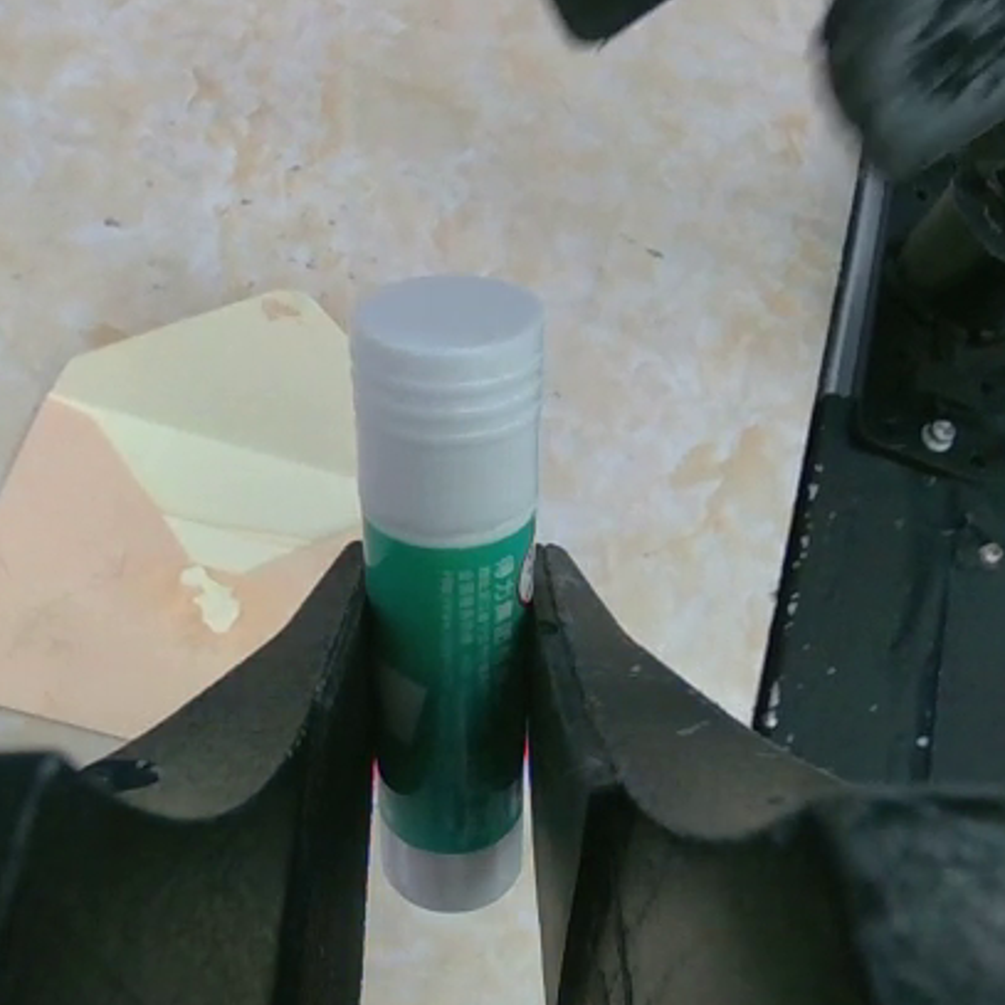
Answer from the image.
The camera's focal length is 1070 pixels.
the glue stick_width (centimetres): 1.8
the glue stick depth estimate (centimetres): 10.2
